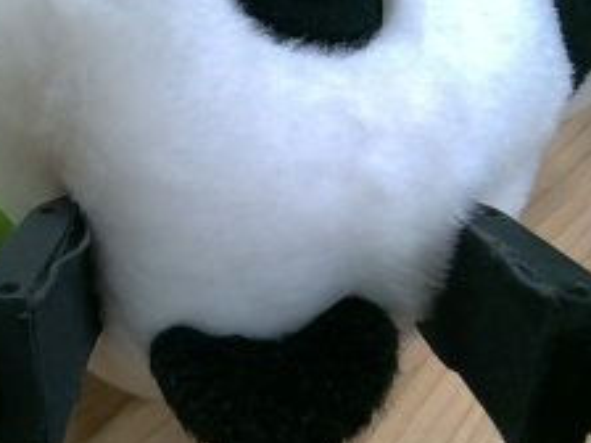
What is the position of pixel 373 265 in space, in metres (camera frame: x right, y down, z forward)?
(0.011, 0.006, 0.086)

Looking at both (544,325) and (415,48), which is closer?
(544,325)

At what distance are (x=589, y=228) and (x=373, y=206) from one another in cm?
18.6

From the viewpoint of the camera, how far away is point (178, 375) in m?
0.080

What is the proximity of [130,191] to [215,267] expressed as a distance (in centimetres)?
1.6

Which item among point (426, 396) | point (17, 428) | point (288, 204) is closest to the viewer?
point (17, 428)

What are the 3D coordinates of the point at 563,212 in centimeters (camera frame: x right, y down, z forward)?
(10.2, -0.3, 24.0)

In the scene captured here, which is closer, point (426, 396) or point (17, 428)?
point (17, 428)

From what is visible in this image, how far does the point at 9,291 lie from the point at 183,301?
0.084 ft

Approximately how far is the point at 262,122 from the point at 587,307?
48mm

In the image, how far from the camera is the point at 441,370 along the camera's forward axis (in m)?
0.175

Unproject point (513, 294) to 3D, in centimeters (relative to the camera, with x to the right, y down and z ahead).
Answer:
(2.7, 0.9, 7.9)

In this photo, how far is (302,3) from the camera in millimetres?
91

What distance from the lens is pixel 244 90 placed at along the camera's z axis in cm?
8.6

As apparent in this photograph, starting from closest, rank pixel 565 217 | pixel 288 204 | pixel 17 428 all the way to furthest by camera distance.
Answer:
pixel 17 428 < pixel 288 204 < pixel 565 217

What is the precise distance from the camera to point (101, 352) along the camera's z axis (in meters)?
0.098

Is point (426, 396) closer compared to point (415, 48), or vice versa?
point (415, 48)

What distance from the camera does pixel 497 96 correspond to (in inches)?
4.04

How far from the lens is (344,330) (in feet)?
0.280

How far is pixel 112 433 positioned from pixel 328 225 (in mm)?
80

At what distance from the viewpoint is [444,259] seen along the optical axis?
0.091 metres

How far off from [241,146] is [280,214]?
12mm

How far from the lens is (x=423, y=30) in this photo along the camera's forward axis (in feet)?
0.319
